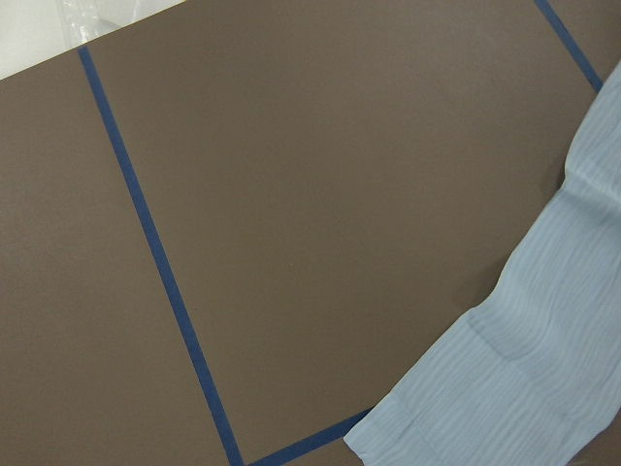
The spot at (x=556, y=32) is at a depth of 40 cm.
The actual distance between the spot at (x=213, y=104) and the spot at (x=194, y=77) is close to 3 cm.
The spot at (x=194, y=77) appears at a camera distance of 41 cm.
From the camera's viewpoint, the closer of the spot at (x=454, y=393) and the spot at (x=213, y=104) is the spot at (x=454, y=393).
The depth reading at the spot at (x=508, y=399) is 33 cm.
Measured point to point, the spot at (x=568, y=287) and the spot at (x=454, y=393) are 12 cm apart.
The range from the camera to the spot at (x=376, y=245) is 37 cm.
